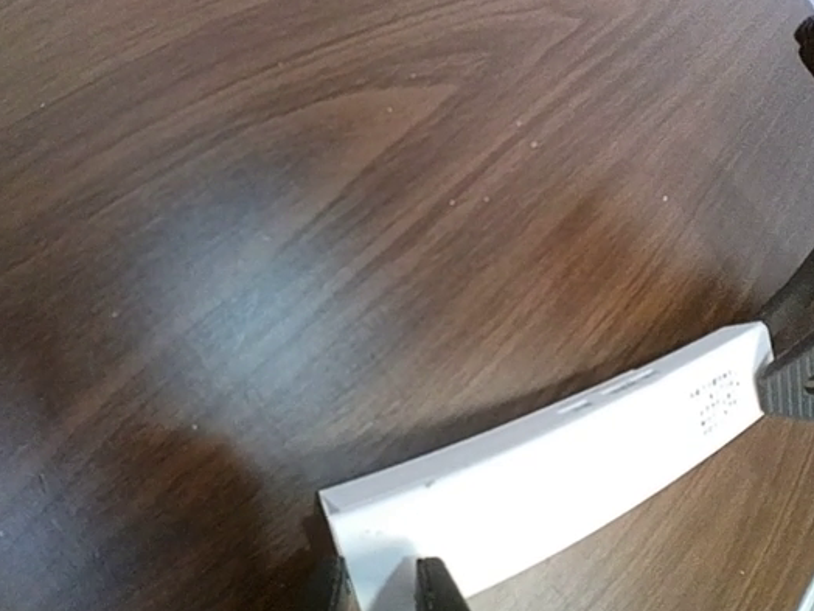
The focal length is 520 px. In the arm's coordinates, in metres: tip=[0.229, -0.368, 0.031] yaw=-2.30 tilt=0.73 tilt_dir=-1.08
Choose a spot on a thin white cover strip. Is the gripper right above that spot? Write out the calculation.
Thin white cover strip: pixel (493, 502)
Going straight down, the gripper lands at: (380, 578)
Gap right in the image ≈ 0.025 m
Gap up in the image ≈ 0.014 m
Image right, in the arm's axes = (cos(yaw), sin(yaw)) = (cos(-2.30), sin(-2.30)) = (-0.666, -0.746)
Image up, in the arm's axes = (-sin(yaw), cos(yaw)) = (0.746, -0.666)
Move = gap right × image right + gap up × image up = 0.025 × (-0.666, -0.746) + 0.014 × (0.746, -0.666) = (-0.006, -0.028) m
Goal = tip + move = (0.229, -0.368) + (-0.006, -0.028) = (0.223, -0.396) m
Length of the move = √((-0.006)² + (-0.028)²) = 0.029 m
Lined up (within 0.02 m)? 0.029 ≥ 0.02, so no
